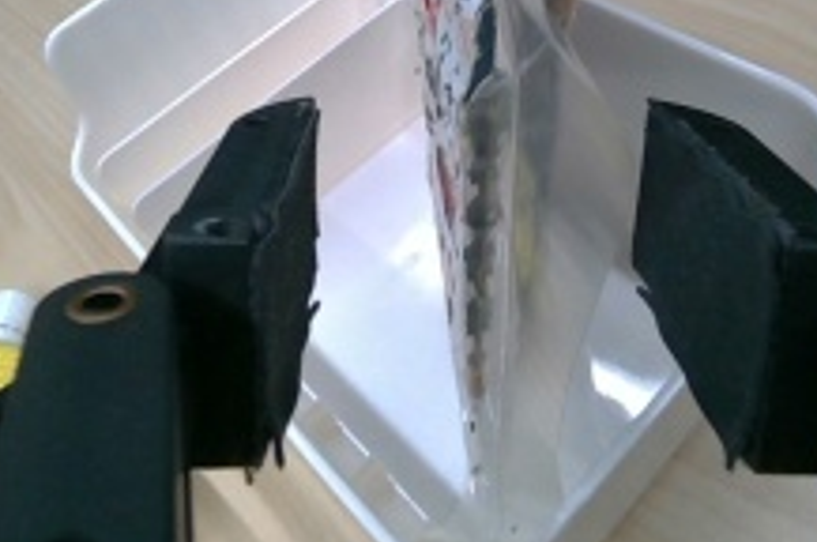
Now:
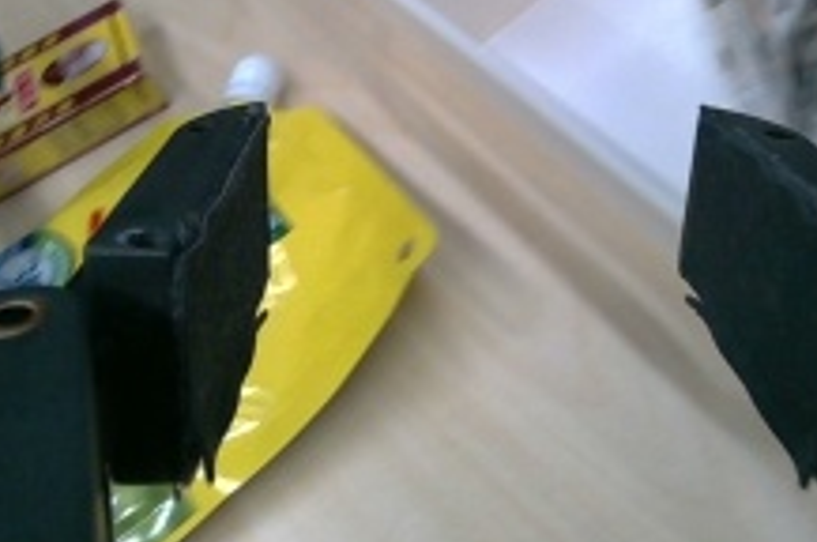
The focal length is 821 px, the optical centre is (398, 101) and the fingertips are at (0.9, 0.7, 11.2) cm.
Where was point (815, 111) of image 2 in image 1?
[489, 401]
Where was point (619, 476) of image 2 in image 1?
out of view
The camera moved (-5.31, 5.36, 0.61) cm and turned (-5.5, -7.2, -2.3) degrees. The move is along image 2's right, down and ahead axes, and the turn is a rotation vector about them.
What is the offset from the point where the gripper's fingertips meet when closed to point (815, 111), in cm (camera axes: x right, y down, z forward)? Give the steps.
Match in image 1: (489, 401)
Lens distortion: small
With the camera's turn undone = (489, 401) rotated by (5.5, 7.2, 2.3) degrees = (581, 325)
Disparity in x = 581 - 815 = -234 px
Pixels from centre = 581 - 398 = 183 px
Depth = (focal length * move right - pixels from centre * move ahead) / disparity = (821 * (-5.31) - 183 * 0.61) / (-234) = (-4359.51 - 111.63) / (-234) = -4471.14 / (-234) = 19.1 cm
Right of the camera = (x - centre x) * depth / focal length = (815 - 398) * 19.1 / 821 = 9.7 cm
Down from the camera = (y - centre y) * depth / focal length = (111 - 101) * 19.1 / 821 = 0.2 cm
From the fingertips = (right, down, depth) - fingertips = (9.7, 0.2, 19.1) - (0.9, 0.7, 11.2) = (8.8, -0.5, 7.9) cm
Would closing now pinch that exact spot? no
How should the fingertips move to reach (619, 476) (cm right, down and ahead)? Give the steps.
Match in image 1: out of view, so can't triangulate
Estimated depth: about 21.2 cm
Right of the camera = (x - centre x) * depth / focal length = (619 - 398) * 21.2 / 821 = 5.7 cm
Down from the camera = (y - centre y) * depth / focal length = (476 - 101) * 21.2 / 821 = 9.7 cm
From the fingertips = (right, down, depth) - fingertips = (5.7, 9.7, 21.2) - (0.9, 0.7, 11.2) = (4.8, 9.0, 10.0) cm
Would closing now pinch that exact spot? no
